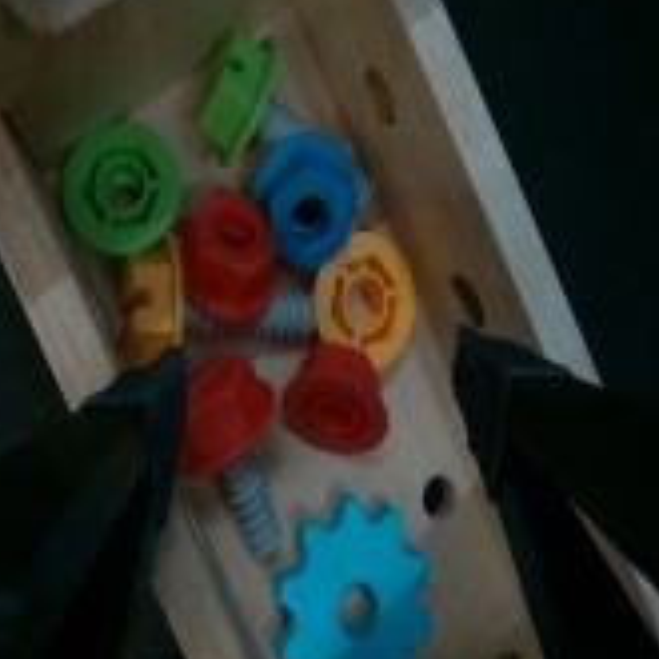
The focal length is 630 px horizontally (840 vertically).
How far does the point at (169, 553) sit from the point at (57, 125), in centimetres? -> The Euclidean distance from the point at (57, 125) to the point at (169, 553) measures 8.4 centimetres.
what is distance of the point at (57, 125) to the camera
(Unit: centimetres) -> The camera's distance to the point at (57, 125) comes out to 15.3 centimetres.
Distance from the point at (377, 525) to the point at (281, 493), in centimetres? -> A string stretched from the point at (281, 493) to the point at (377, 525) would measure 3.0 centimetres.
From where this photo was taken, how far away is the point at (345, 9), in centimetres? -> The picture puts the point at (345, 9) at a depth of 17.0 centimetres.
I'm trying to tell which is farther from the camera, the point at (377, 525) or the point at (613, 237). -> Comparing the point at (613, 237) and the point at (377, 525), the more distant object is the point at (613, 237).
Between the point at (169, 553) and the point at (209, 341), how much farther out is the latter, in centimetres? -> Taking the point at (169, 553) as the reference, the point at (209, 341) is farther away by 5.1 centimetres.
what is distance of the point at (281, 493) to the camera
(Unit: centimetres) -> The distance from the camera to the point at (281, 493) is 19.8 centimetres.
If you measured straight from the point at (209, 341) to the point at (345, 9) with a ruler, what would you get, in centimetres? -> The point at (345, 9) lies at a distance from the point at (209, 341) of about 8.0 centimetres.
